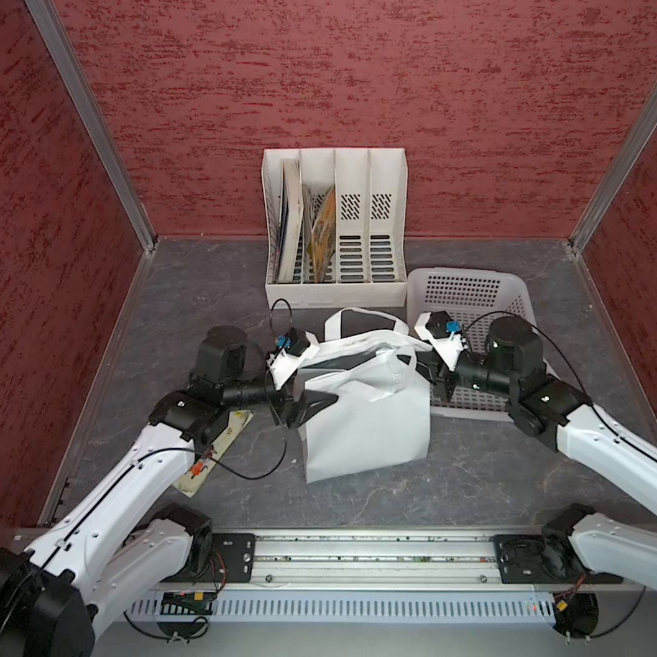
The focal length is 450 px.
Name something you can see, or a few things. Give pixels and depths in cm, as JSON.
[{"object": "white plastic file organizer", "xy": [334, 219], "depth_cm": 104.8}, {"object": "yellow story book", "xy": [320, 209], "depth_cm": 96.9}, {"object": "aluminium base rail", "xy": [287, 562], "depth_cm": 76.4}, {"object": "white perforated plastic basket", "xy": [473, 298], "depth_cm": 105.8}]
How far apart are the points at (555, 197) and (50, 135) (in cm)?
115.5
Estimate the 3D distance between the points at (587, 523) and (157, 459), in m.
0.597
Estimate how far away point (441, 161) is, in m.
1.080
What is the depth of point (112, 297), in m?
1.089
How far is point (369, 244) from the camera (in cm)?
118.5
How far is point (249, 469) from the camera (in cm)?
85.0
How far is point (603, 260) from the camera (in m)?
1.170
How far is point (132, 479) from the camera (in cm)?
49.0
